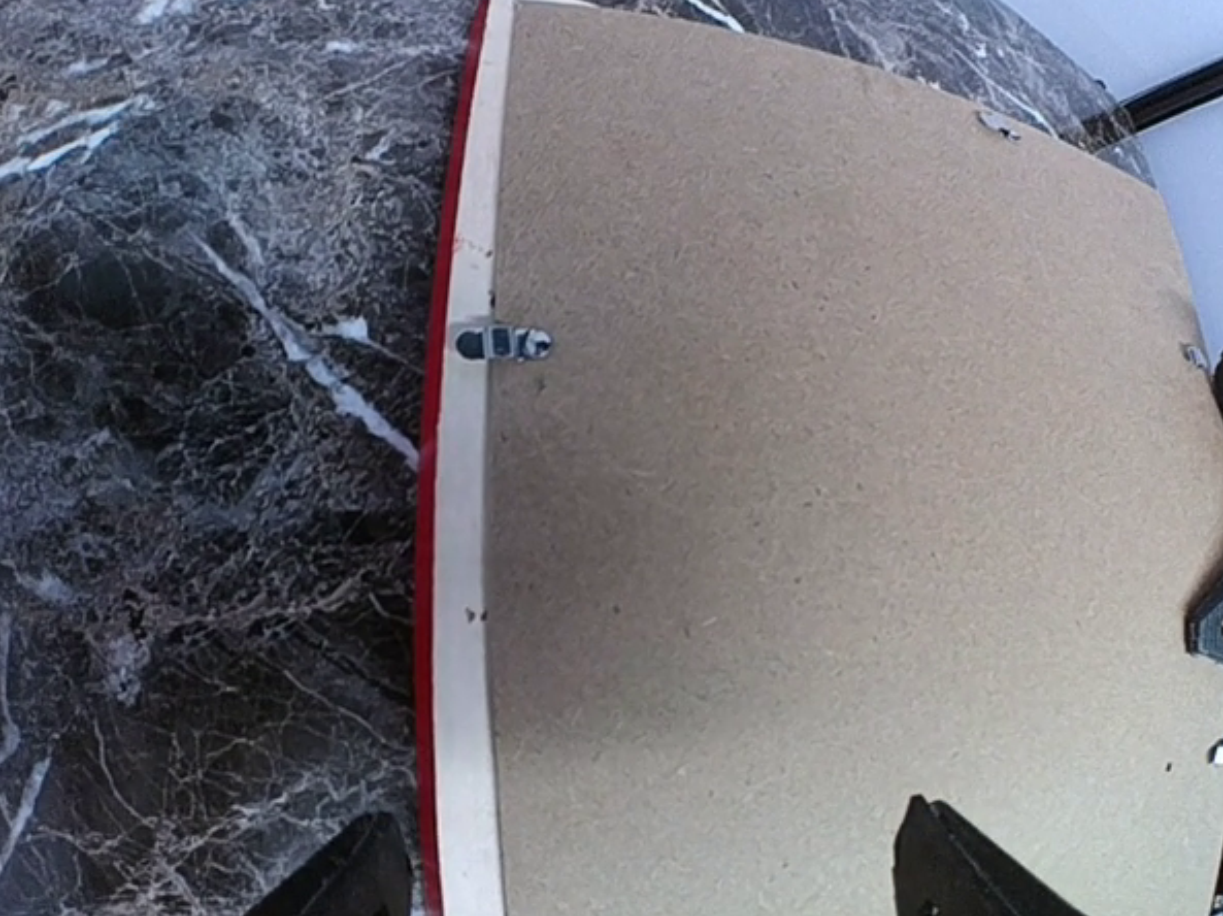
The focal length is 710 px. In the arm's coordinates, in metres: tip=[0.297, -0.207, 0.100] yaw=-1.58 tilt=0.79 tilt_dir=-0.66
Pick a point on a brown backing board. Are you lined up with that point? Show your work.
Brown backing board: pixel (865, 506)
Where the gripper would land if it went straight down: (508, 772)
Offset right in the image: about 0.091 m
Offset up in the image: about 0.062 m
Image right, in the arm's axes = (cos(yaw), sin(yaw)) = (cos(-1.58), sin(-1.58)) = (-0.009, -1.000)
Image up, in the arm's axes = (-sin(yaw), cos(yaw)) = (1.000, -0.009)
Move = offset right * image right + offset up * image up = 0.091 * (-0.009, -1.000) + 0.062 * (1.000, -0.009) = (0.061, -0.092) m
Goal = tip + move = (0.297, -0.207) + (0.061, -0.092) = (0.358, -0.299) m
Distance to move = sqrt(0.061^2 + (-0.092)^2) = 0.110 m
Lined up (within 0.02 m)? 0.110 >= 0.02, so no
